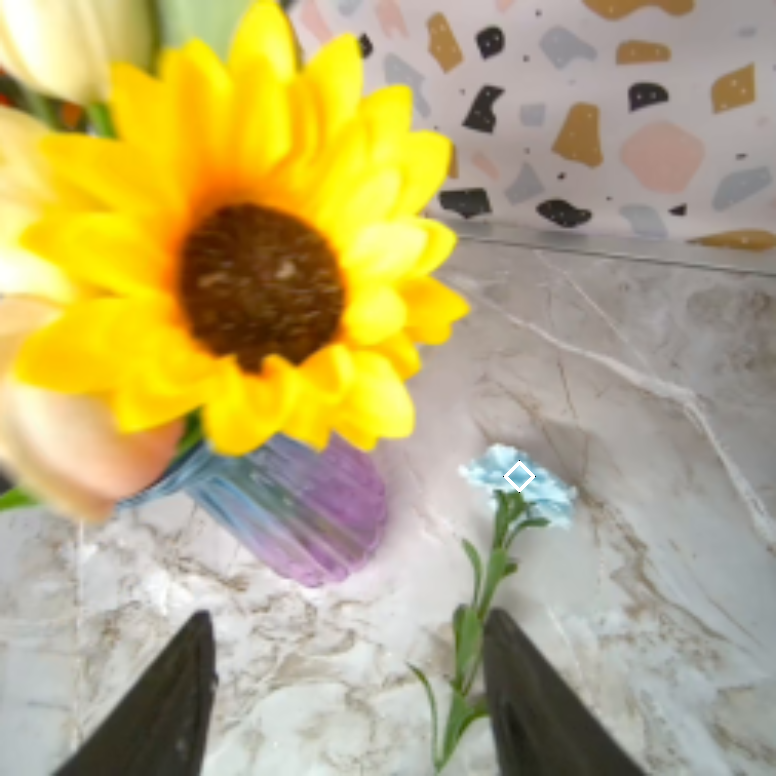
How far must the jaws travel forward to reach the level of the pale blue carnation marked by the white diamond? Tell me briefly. 16.0 cm.
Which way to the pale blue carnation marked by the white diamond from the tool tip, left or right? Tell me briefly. Easy: right.
